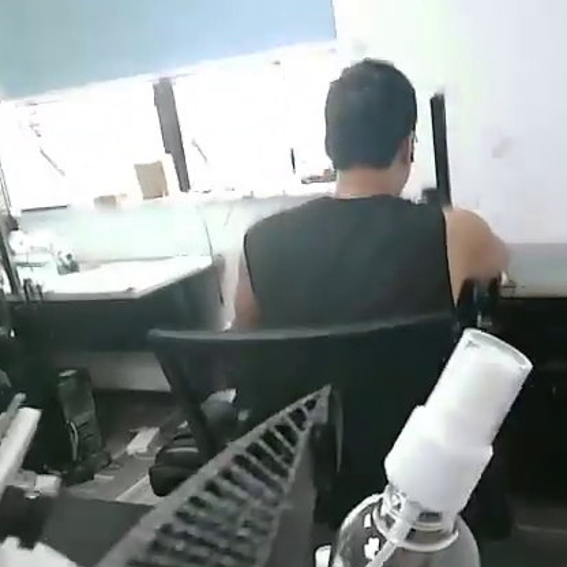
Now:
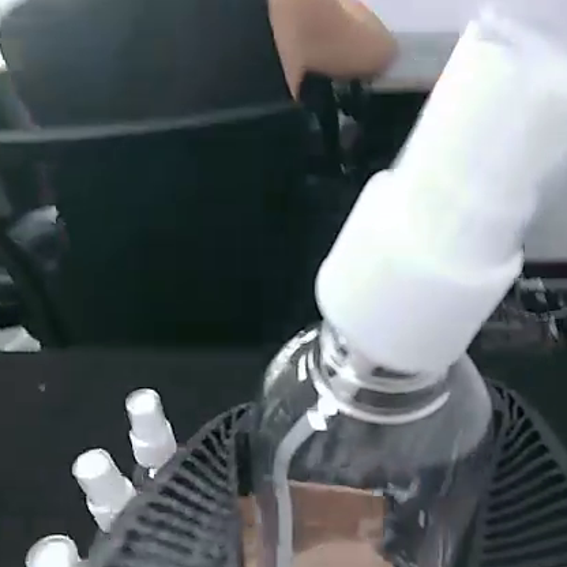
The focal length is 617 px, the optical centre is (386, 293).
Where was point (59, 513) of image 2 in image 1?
out of view
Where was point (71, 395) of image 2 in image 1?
hidden
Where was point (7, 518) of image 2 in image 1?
out of view
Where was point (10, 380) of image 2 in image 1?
hidden
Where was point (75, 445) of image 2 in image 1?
out of view
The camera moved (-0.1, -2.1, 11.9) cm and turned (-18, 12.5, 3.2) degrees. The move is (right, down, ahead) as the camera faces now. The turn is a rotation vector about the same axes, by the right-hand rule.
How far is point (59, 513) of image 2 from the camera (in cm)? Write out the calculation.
Same point in image 1: out of view, so can't triangulate
Estimated depth ≈ 43.3 cm
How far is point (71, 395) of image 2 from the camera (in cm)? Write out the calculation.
Same point in image 1: hidden, so can't triangulate
Estimated depth ≈ 52.7 cm
